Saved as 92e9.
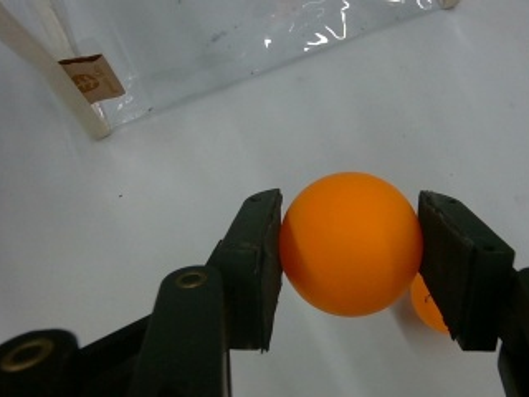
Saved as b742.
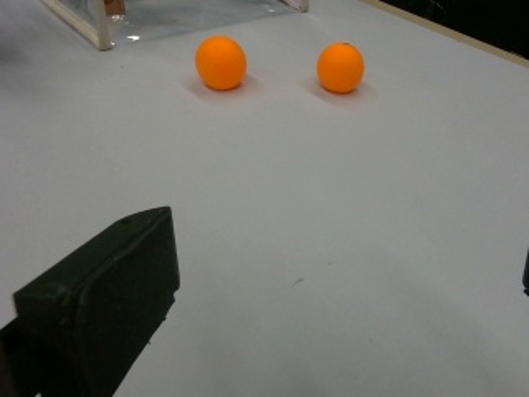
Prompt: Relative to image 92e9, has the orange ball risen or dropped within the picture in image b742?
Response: risen

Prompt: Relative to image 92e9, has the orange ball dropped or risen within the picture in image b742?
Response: risen

